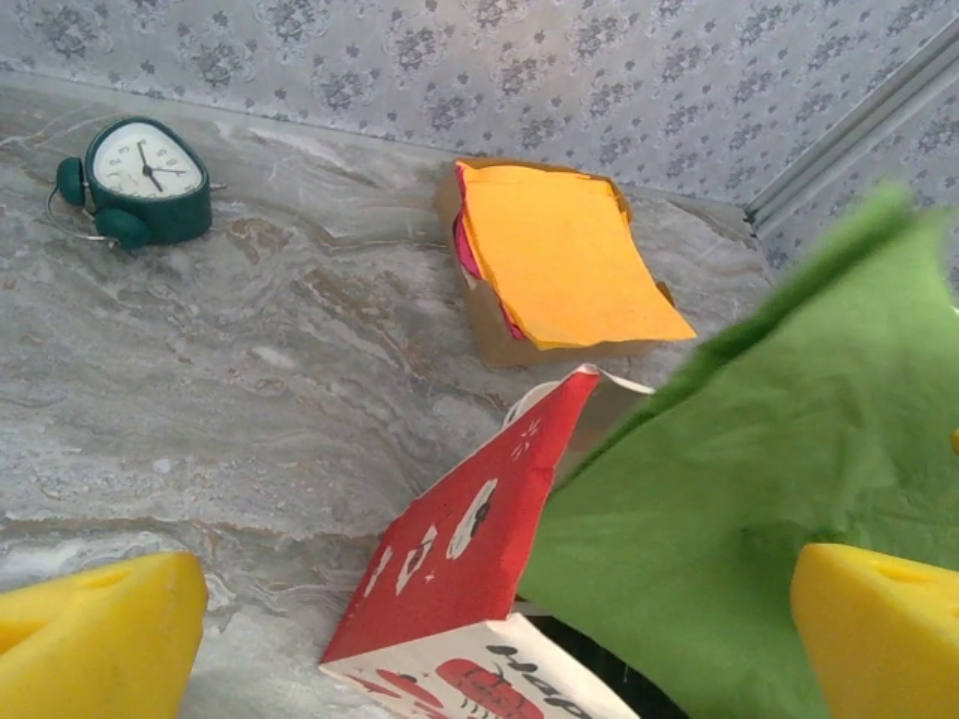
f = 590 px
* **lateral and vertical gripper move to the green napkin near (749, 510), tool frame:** right 110 mm, then down 94 mm
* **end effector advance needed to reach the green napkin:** 131 mm
